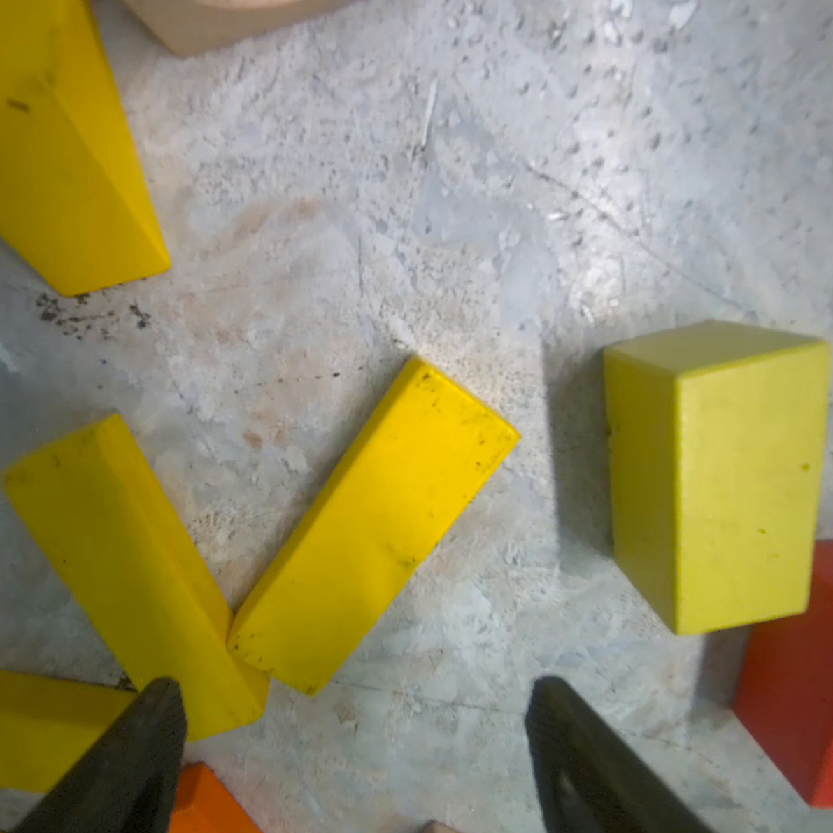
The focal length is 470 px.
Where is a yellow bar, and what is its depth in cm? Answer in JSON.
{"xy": [94, 508], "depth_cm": 11.7}
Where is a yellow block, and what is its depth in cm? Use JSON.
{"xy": [430, 447], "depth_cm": 11.3}
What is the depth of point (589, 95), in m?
0.102
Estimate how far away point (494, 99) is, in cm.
10.2
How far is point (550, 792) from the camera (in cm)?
8.6
